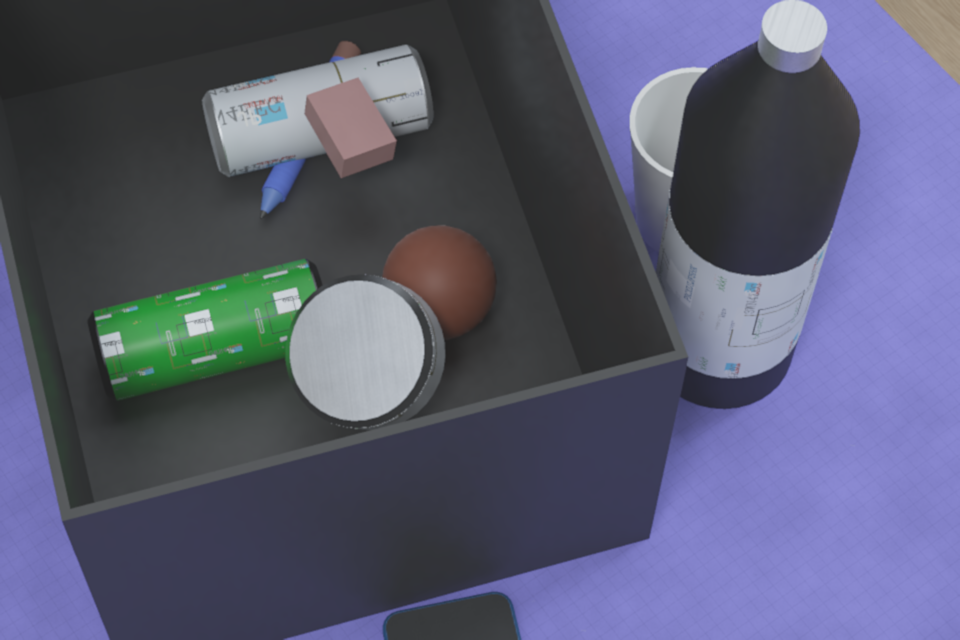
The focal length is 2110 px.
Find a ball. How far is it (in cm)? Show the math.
Location: (446, 275)
Opposite edges: (406, 235), (485, 314)
Size in pixels = √((485 - 406)² + (314 - 235)²) = 112 px
Actual size ≈ 6.5 cm
Depth = focal length × actual size / size in pixels = 2110 × 6.5 / 112 = 122.5 cm
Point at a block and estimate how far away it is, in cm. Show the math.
Location: (349, 127)
Opposite edges: (327, 88), (372, 166)
Size in pixels = √((372 - 327)² + (166 - 88)²) = 90 px
Actual size ≈ 5.4 cm
Depth = focal length × actual size / size in pixels = 2110 × 5.4 / 90 = 126.6 cm
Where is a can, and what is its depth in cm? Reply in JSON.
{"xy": [278, 102], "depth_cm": 126.1}
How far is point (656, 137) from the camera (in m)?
1.254
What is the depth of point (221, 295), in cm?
119.7
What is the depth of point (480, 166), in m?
1.304
